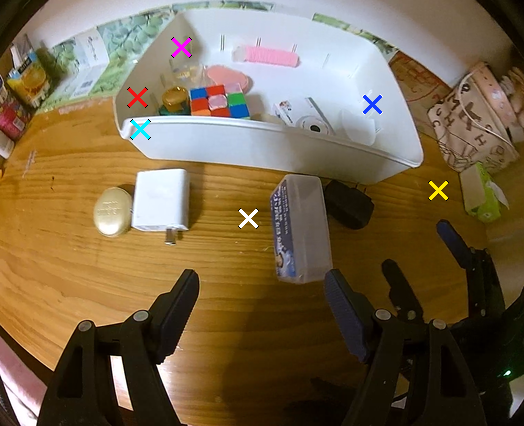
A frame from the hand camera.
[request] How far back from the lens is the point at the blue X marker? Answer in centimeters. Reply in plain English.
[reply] 25.5cm, roughly.
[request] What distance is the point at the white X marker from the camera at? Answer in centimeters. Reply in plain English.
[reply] About 21.7cm from the camera.
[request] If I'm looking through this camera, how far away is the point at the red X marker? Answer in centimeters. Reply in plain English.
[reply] About 17.0cm.
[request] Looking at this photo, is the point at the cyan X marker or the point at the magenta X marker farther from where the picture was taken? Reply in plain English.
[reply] The more distant is the point at the magenta X marker.
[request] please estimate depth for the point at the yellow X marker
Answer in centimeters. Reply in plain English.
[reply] About 27.6cm from the camera.
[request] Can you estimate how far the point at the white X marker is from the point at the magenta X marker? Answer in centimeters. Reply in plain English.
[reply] Best guess: 28.5cm.
